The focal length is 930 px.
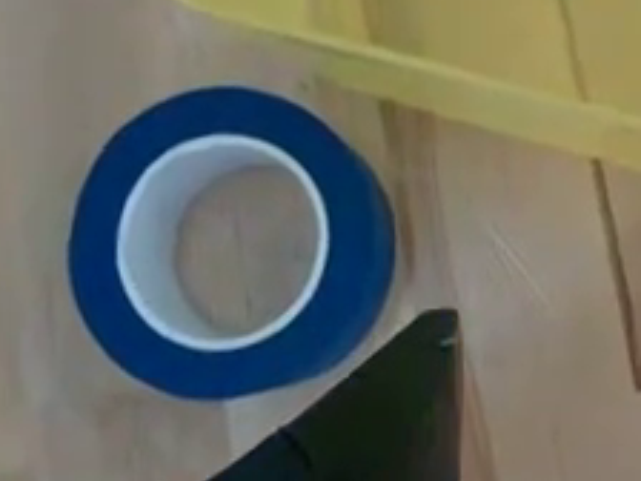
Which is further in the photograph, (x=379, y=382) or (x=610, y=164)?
(x=610, y=164)

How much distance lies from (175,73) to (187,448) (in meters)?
0.083

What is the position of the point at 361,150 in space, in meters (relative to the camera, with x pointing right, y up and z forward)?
(0.010, 0.020, 0.210)

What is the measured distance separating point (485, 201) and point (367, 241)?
34 millimetres

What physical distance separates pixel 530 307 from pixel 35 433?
111 mm

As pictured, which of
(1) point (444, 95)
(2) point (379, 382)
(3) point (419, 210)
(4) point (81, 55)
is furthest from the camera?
(4) point (81, 55)

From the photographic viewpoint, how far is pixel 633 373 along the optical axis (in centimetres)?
19.1

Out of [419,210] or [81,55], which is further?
[81,55]

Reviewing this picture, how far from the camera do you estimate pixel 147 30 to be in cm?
22.5

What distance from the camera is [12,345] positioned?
0.225 m

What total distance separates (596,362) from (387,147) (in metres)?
0.066

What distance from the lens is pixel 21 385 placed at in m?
0.223

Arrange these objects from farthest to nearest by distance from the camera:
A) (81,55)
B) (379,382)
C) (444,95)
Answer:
(81,55)
(444,95)
(379,382)

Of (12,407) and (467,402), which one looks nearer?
(467,402)

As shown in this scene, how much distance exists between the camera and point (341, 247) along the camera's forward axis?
7.24 inches

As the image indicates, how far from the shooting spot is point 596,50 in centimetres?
19.9

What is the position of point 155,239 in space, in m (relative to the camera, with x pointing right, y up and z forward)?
(-0.033, 0.001, 0.205)

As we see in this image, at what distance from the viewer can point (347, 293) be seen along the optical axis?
0.601ft

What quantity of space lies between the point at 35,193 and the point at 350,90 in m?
0.074

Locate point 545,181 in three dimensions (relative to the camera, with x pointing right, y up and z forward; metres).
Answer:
(0.049, 0.013, 0.199)

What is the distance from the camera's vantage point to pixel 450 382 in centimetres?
8.9

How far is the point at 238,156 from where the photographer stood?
19.9 cm
